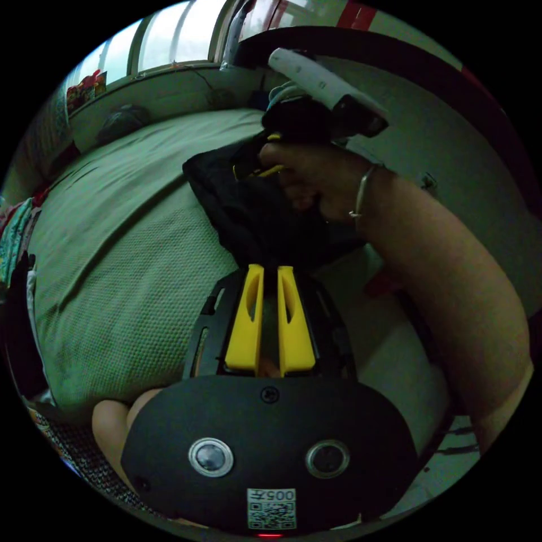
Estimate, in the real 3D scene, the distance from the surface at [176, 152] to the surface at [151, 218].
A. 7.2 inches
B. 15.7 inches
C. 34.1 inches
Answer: B
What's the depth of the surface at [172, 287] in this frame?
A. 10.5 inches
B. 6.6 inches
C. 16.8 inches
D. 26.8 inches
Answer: A
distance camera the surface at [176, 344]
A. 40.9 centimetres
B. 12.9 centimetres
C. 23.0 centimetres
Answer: C
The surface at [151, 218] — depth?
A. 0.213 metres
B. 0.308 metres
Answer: B
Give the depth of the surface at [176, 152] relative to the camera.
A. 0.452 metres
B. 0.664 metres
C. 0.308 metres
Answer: A
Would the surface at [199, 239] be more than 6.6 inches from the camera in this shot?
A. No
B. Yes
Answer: B
